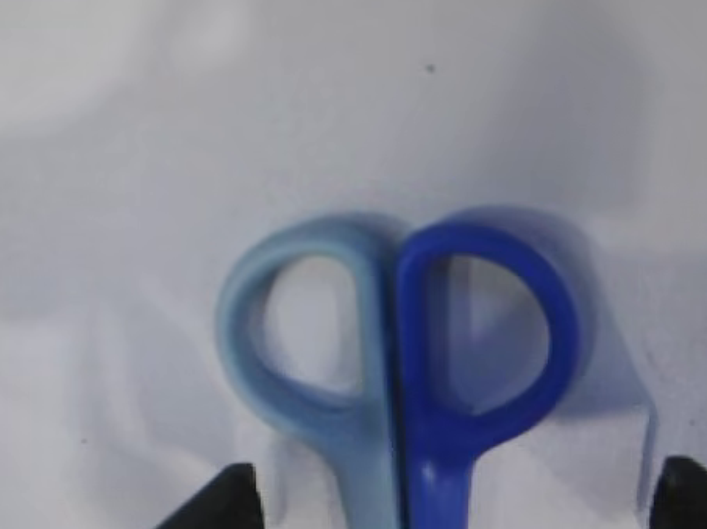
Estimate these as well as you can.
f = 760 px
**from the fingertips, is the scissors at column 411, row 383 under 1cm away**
no

